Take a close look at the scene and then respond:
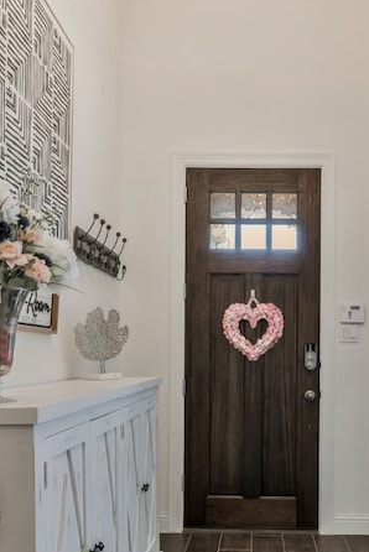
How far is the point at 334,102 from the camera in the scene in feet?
12.5

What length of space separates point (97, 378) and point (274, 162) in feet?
6.21

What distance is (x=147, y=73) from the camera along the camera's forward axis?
4000 millimetres

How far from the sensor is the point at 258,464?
359 cm

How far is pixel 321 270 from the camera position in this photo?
3.68m

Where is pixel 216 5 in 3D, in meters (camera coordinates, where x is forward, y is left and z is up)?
(3.96, -0.22, 1.68)

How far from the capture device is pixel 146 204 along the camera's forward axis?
12.8 feet

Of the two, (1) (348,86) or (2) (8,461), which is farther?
(1) (348,86)

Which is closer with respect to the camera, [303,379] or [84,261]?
[84,261]

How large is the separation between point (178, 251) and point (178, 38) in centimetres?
136

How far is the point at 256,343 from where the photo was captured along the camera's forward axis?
12.0 feet

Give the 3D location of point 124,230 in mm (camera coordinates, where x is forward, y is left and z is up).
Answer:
(3899, 371, 269)

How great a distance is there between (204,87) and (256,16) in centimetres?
55

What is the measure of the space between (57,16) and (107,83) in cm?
85

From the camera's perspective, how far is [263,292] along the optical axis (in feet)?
12.2

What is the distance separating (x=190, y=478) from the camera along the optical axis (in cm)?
364

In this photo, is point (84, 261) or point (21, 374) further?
point (84, 261)

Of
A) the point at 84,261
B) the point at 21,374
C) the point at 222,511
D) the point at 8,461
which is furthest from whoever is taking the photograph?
the point at 222,511

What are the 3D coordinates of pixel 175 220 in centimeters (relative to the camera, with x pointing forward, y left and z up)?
(385, 5, 33)

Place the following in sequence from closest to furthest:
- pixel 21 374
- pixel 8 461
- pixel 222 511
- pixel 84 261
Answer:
pixel 8 461 < pixel 21 374 < pixel 84 261 < pixel 222 511

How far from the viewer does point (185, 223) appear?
12.6ft

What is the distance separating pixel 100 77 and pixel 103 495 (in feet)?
7.87

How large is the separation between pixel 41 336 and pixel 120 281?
138 cm
